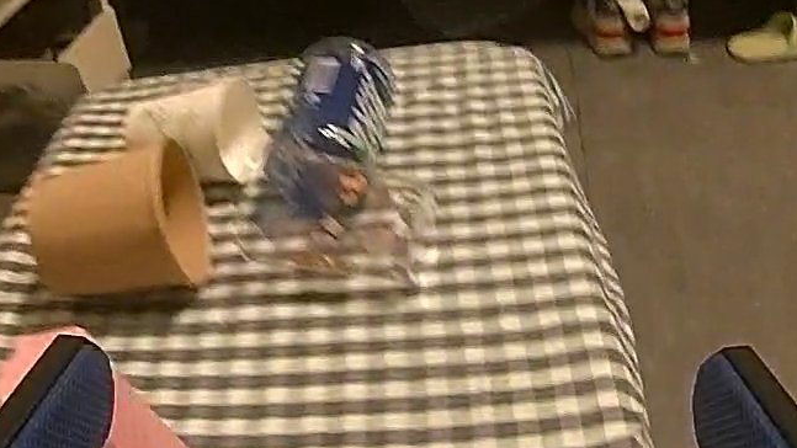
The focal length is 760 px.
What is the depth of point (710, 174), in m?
1.223
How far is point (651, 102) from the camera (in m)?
1.419
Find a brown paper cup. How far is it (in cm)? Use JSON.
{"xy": [122, 222], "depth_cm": 38.4}
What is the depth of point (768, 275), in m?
1.023
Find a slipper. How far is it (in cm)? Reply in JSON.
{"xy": [786, 38], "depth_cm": 150.4}
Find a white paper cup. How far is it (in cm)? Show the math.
Position in the image: (218, 122)
Opposite edges: (184, 92), (209, 182)
Span in the image = sqrt((209 - 184)^2 + (182 - 92)^2) = 93 px
True span ≈ 6.2 cm
Distance = focal length * true span / span in the image = 760 * 6.2 / 93 = 50.7 cm
